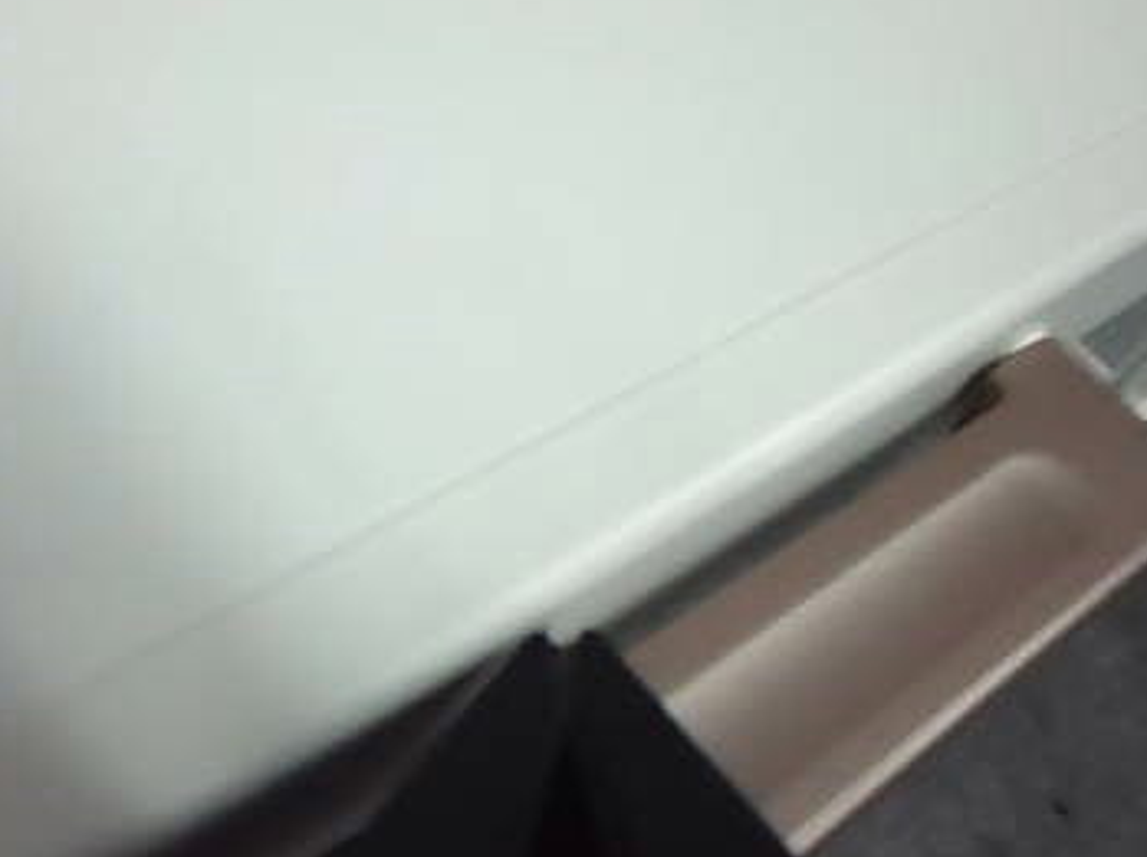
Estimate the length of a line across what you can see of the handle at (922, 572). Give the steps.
Actual span ≈ 2.2 cm
Edge pixels: (859, 497), (1009, 675)
Span in pixels = sqrt((1009 - 859)^2 + (675 - 497)^2) = 233 px
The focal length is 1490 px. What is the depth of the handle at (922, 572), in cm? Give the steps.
Depth = focal length * actual span / span in pixels = 1490 * 2.2 / 233 = 14.1 cm
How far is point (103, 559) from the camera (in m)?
0.118
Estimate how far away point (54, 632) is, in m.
0.113
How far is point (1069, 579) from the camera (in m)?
0.152
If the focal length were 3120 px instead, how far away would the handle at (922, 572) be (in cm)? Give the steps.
Depth = focal length * actual span / span in pixels = 3120 * 2.2 / 233 = 29.5 cm
